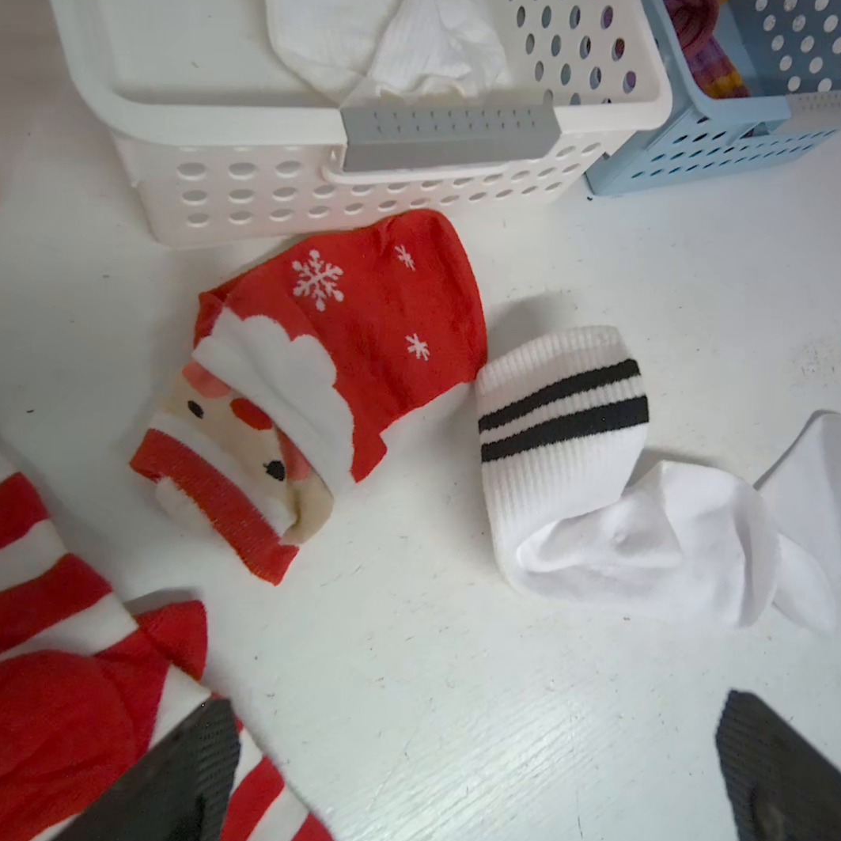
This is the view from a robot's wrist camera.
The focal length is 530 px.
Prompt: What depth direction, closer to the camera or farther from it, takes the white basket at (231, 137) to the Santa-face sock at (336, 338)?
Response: farther

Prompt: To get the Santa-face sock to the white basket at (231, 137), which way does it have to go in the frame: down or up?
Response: up

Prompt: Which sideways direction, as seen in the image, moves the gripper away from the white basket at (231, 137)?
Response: right

